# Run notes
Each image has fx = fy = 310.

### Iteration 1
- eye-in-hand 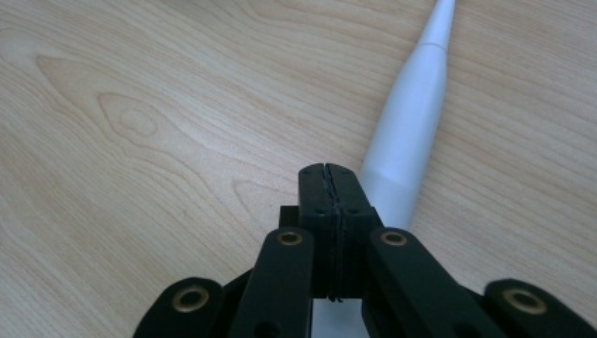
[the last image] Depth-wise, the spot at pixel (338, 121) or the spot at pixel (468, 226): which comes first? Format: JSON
{"value": "spot at pixel (468, 226)"}

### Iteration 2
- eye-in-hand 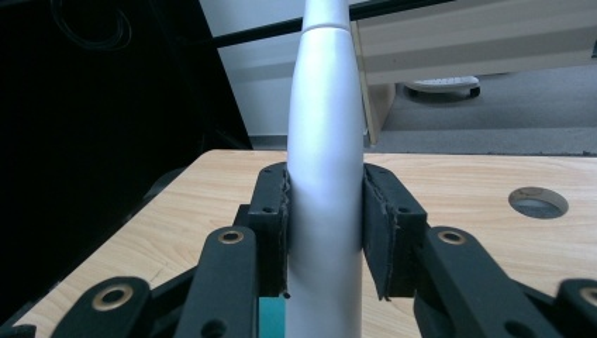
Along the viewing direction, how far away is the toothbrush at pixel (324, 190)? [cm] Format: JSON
{"value_cm": 9.2}
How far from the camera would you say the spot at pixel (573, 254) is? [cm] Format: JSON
{"value_cm": 26.5}
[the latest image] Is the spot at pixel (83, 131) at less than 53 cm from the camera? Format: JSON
{"value": false}
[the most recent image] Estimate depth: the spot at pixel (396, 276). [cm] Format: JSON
{"value_cm": 7.7}
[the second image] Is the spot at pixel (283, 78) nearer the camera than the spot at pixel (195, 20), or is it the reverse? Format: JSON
{"value": "spot at pixel (195, 20)"}
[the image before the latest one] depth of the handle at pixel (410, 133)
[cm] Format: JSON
{"value_cm": 13.3}
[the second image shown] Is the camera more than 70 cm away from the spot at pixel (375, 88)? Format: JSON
{"value": true}
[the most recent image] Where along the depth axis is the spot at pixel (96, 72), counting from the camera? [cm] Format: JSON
{"value_cm": 109.2}
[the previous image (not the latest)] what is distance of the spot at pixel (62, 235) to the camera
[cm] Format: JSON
{"value_cm": 14.0}
